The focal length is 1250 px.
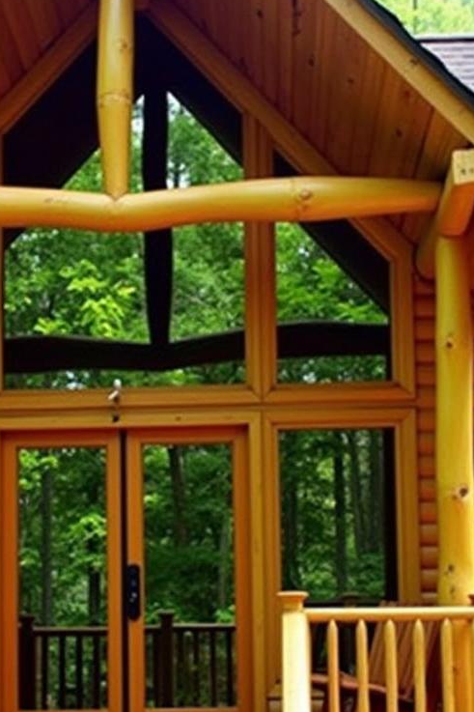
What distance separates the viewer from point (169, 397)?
7708mm

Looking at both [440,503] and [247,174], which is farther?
[247,174]

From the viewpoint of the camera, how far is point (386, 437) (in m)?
7.72

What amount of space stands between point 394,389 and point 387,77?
1.94m

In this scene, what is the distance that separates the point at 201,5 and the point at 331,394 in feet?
8.49

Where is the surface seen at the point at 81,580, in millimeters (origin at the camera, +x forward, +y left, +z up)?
(7598, 959, -1382)

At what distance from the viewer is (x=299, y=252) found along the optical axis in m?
7.93

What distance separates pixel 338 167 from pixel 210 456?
200 centimetres

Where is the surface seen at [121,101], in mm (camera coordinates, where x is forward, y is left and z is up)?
(7224, 665, 1446)

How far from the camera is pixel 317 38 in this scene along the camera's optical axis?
7154mm

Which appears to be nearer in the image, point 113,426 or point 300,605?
point 300,605

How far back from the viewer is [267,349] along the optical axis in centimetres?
777

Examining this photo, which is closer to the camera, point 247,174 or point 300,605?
point 300,605

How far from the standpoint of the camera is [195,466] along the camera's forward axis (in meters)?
7.75

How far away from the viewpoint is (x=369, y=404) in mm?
7705

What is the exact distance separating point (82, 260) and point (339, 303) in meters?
1.65

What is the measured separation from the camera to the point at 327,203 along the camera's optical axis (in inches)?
277

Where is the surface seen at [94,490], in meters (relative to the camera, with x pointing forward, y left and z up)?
(7.72, 0.89, -0.84)

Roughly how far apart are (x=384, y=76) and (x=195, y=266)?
1811 mm

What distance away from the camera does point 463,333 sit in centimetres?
690

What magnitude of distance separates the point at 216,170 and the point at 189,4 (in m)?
1.09
